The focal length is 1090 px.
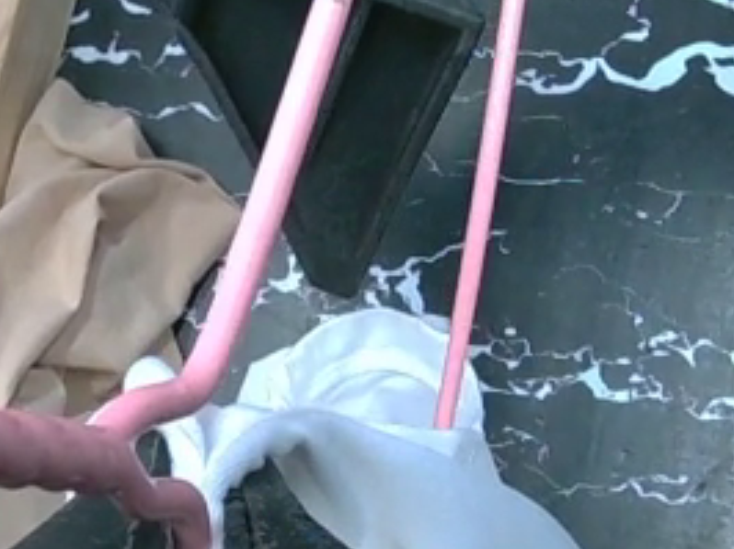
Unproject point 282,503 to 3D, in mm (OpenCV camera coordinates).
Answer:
(-9, 23, 108)

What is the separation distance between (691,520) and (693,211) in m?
0.127

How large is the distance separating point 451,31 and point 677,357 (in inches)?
10.54

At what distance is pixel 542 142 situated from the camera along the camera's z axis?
0.485 metres

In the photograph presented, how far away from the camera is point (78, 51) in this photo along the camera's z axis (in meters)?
0.514

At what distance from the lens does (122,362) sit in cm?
45.2

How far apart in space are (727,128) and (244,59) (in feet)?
0.964

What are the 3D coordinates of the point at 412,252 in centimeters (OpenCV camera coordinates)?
(1.8, -0.9, 48.1)

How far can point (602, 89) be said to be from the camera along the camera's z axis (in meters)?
0.487

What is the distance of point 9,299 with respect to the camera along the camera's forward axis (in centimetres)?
42.2

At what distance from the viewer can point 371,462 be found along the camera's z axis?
0.485 ft

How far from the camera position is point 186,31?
0.235 meters

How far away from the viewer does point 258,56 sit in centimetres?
24.5

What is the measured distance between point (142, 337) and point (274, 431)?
33.9 centimetres

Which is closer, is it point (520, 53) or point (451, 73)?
point (451, 73)

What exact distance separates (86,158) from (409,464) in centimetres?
34.8

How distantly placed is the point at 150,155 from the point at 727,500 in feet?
0.920

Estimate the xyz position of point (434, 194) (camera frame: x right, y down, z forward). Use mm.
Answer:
(28, -35, 485)

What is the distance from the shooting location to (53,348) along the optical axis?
428 millimetres
